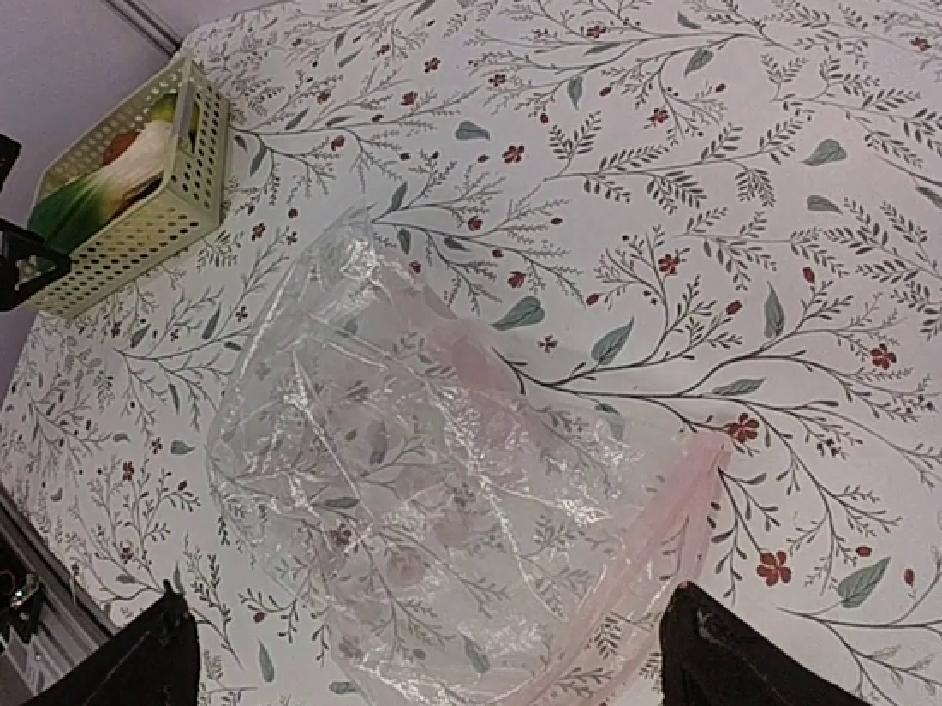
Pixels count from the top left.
Operator: How far forward until the jaws are level with the bag near [488, 545]?
Robot: Close to 17.0 centimeters.
Operator: Before grasping the bag near [488, 545], should you move the gripper right? Yes or no?
Robot: yes
